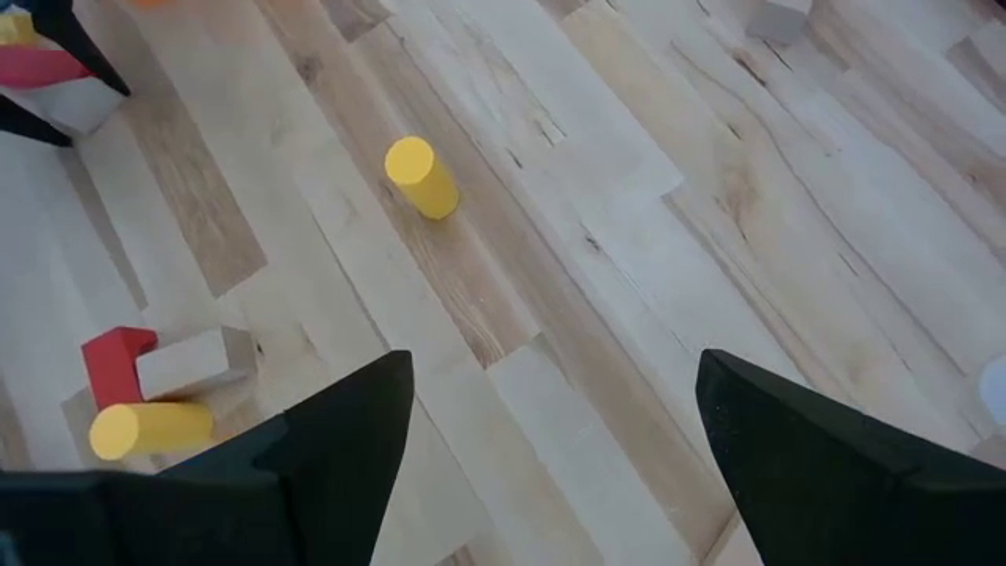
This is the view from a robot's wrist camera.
- Scanning this photo from bottom to top, which do you reach first, the red block at 113,351 or the yellow cylinder at 417,172?
(A) the red block
(B) the yellow cylinder
- (A) the red block
- To separate the yellow cylinder at 417,172 from the red block at 113,351 by inserting the gripper between them, on which side of the yellow cylinder at 417,172 does it enter in the image, left or right?
(A) left
(B) right
- (A) left
- With 12 o'clock as straight ahead, which is closer to the direction of the red block at 113,351 for a viewer at the camera looking where it looks: 3 o'clock or 9 o'clock?
(A) 3 o'clock
(B) 9 o'clock
- (B) 9 o'clock
